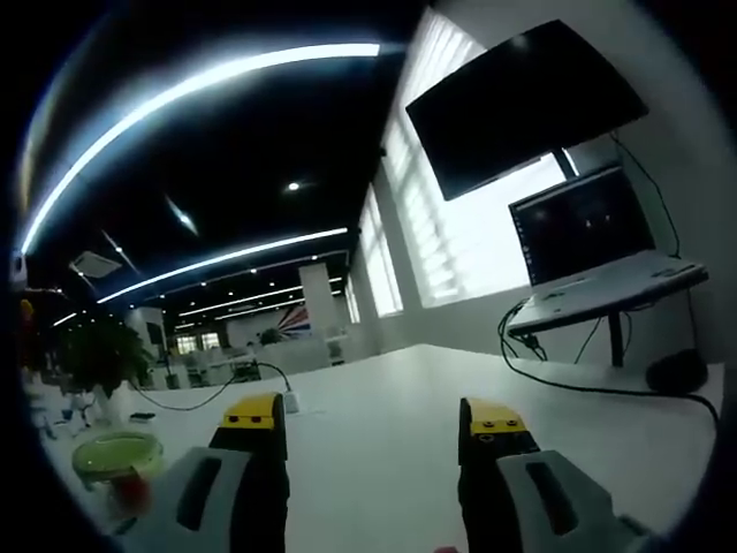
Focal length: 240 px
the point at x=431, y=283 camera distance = 1989 mm
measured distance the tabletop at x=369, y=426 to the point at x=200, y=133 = 2694 mm
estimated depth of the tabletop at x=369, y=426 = 364 mm
